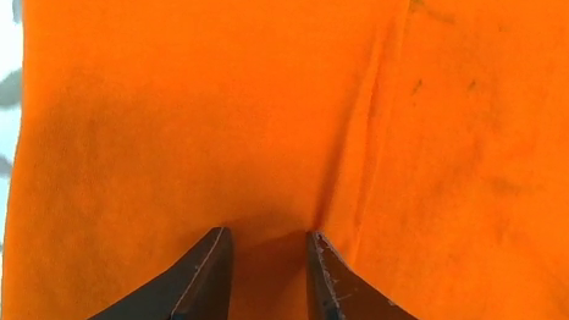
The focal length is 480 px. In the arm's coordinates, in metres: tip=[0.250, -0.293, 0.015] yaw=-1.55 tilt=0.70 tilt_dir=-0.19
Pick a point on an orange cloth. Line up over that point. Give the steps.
Orange cloth: pixel (405, 61)
Going straight down, the gripper lands at: (266, 239)
Offset right in the image ~ 0.044 m
Offset up in the image ~ 0.055 m
Image right, in the arm's axes = (cos(yaw), sin(yaw)) = (cos(-1.55), sin(-1.55)) = (0.021, -1.000)
Image up, in the arm's axes = (-sin(yaw), cos(yaw)) = (1.000, 0.021)
Move = offset right * image right + offset up * image up = 0.044 * (0.021, -1.000) + 0.055 * (1.000, 0.021) = (0.056, -0.043) m
Goal = tip + move = (0.250, -0.293) + (0.056, -0.043) = (0.306, -0.336) m
Distance to move = sqrt(0.056**2 + (-0.043)**2) = 0.071 m
Already lined up (within 0.02 m)? 0.071 >= 0.02, so no
